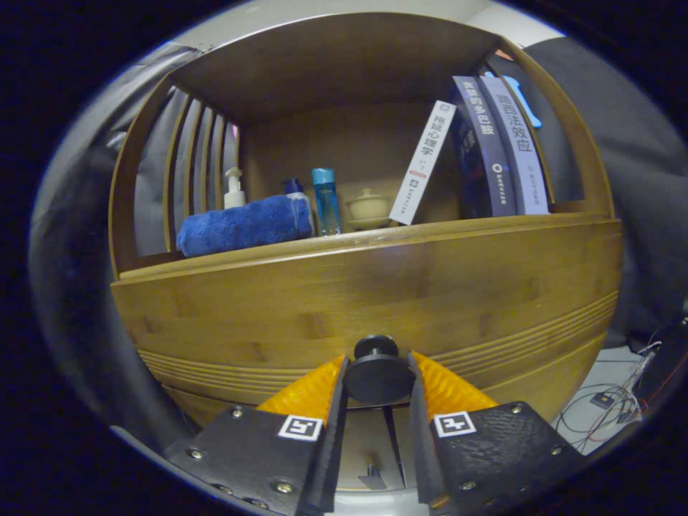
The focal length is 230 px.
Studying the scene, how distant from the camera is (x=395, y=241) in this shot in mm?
136

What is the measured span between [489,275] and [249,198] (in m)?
0.52

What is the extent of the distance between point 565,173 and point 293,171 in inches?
33.17

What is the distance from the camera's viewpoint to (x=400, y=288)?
13.6 centimetres

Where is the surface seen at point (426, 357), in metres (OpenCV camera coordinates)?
(0.055, 0.078, 0.140)

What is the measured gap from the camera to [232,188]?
413 mm

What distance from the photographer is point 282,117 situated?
47.2 cm

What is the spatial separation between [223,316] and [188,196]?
27.7cm

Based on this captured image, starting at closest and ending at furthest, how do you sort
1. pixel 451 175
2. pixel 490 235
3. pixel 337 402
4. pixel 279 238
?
pixel 337 402 < pixel 490 235 < pixel 279 238 < pixel 451 175

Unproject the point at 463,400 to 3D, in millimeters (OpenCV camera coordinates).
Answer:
(51, 74, 76)

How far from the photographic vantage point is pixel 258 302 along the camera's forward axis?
0.469 feet

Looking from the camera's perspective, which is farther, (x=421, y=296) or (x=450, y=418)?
(x=421, y=296)

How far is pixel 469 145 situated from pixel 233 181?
0.43 metres

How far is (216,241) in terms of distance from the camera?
242 millimetres

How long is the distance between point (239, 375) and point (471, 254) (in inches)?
7.83

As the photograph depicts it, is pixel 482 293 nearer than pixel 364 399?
No

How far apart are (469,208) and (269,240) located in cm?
32.7

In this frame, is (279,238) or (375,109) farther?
(375,109)

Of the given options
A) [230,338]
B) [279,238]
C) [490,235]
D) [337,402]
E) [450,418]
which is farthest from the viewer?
[279,238]

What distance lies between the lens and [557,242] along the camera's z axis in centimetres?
12.3

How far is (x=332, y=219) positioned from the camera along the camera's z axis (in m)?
0.42

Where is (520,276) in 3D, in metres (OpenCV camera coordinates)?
(0.121, 0.014, 0.128)

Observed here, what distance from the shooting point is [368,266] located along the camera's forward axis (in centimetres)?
13.5
